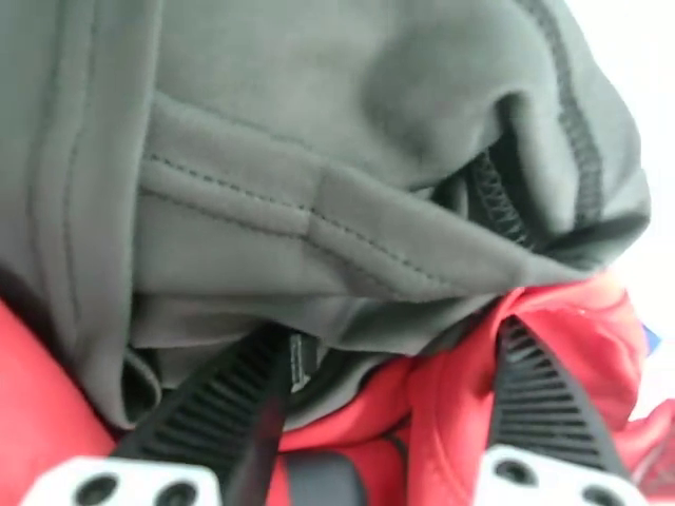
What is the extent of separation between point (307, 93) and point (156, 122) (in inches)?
1.09

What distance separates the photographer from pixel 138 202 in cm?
9.3

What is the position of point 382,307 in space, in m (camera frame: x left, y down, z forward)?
(-0.011, 0.013, 0.121)

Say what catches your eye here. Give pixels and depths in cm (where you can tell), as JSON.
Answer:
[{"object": "grey shirt", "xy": [317, 158], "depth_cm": 8.9}, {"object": "red shirt", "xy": [454, 401]}]

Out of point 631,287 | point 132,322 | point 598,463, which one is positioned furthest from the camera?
point 631,287

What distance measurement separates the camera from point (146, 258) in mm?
97

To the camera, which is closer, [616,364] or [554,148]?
[554,148]

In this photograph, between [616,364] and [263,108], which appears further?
[616,364]

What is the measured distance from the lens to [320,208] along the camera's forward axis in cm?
9.2

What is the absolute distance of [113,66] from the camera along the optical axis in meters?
0.081

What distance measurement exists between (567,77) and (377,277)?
51mm

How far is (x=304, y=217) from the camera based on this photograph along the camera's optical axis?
93 millimetres

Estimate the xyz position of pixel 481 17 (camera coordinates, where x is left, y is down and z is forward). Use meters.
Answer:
(-0.024, -0.040, 0.080)

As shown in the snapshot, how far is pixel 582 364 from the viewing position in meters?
0.133

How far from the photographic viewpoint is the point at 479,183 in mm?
110

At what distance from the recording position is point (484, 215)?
0.112m

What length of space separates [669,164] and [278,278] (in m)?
0.118

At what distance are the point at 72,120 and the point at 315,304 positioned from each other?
6.2cm
